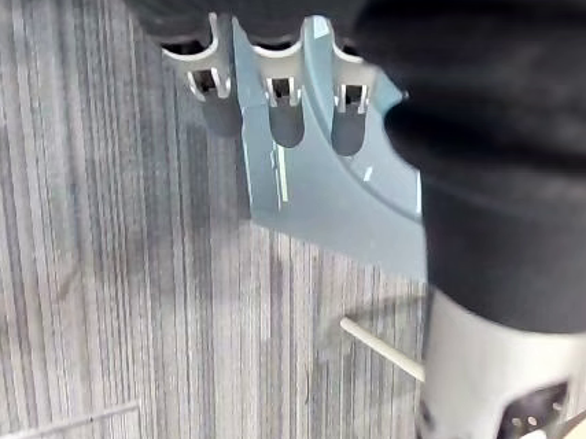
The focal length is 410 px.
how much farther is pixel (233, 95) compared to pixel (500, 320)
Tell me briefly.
The additional distance from the camera to pixel (233, 95), beyond pixel (500, 320), is 8.5 cm.
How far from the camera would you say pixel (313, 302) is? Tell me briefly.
Looking through the camera, pixel (313, 302) is about 77.6 cm away.
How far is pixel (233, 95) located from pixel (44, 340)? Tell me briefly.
Measured point to point, pixel (233, 95) and pixel (44, 340) are 56.7 cm apart.
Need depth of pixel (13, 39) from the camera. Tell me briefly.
The estimated depth of pixel (13, 39) from the camera is 51.6 cm.
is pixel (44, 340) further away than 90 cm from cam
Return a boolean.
false
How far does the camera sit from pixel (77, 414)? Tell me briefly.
Pixel (77, 414) sits 62.9 cm from the camera.
